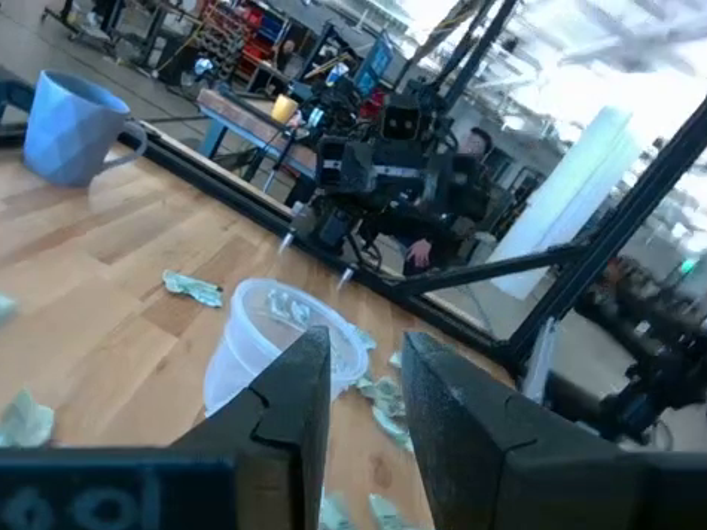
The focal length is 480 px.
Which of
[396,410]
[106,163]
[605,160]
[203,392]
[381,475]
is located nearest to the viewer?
[203,392]

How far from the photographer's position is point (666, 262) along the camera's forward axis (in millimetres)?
3904

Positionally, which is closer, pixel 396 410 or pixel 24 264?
pixel 24 264

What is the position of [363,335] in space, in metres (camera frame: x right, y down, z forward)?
(0.012, 0.088, 0.602)

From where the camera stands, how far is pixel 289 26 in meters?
4.356

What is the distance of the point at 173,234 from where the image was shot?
551 mm

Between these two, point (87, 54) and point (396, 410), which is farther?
point (87, 54)

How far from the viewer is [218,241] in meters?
0.598

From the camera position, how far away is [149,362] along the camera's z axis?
13.73 inches

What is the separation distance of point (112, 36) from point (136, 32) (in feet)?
0.773

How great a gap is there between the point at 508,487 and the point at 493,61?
4.898 m

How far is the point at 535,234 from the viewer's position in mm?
3927

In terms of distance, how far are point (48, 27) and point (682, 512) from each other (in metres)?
5.613

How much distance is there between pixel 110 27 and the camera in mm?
4394

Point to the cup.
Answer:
(265, 349)

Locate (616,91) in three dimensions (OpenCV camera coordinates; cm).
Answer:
(207.9, -137.2, 392.5)

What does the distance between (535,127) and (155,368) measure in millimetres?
4433

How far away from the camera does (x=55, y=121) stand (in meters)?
0.467
